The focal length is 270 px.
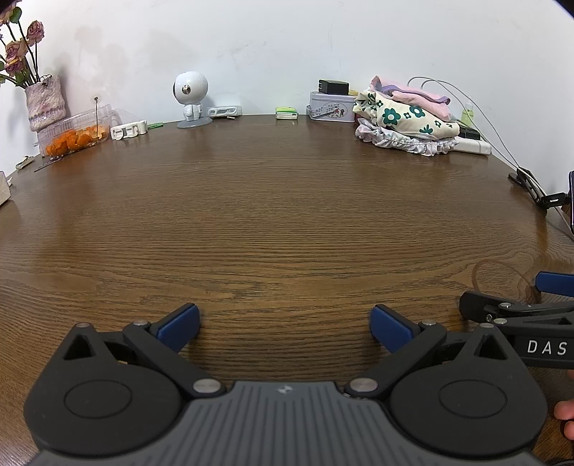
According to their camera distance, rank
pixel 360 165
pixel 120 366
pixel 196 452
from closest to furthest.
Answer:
pixel 196 452
pixel 120 366
pixel 360 165

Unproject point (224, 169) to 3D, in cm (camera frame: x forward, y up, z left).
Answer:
(33.6, 9.4, 8.1)

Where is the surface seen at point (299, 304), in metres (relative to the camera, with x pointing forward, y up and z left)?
(0.168, -0.041, -0.009)

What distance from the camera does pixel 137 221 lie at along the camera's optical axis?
24.2 cm

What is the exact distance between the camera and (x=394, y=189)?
0.982ft

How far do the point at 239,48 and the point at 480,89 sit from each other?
69.2 centimetres

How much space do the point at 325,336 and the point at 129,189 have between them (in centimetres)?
30.0

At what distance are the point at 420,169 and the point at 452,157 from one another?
13.9cm

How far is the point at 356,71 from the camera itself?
0.558 metres

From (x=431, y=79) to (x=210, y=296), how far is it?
29.51 inches

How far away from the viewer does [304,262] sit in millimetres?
198

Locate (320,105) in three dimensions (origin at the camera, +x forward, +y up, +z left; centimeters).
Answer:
(55.7, 31.3, -8.0)

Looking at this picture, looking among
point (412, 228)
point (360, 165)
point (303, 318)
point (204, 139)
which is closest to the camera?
point (303, 318)

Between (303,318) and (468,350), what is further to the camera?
(303,318)

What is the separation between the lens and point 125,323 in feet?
0.486

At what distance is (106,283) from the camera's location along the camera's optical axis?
0.174 metres

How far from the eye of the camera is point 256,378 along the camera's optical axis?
0.127 m

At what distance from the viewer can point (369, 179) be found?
1.035ft

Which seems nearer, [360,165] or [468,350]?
[468,350]

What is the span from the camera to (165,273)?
0.610 ft

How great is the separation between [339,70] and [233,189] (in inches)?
19.54

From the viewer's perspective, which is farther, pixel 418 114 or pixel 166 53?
pixel 166 53

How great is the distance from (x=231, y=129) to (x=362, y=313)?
18.39 inches
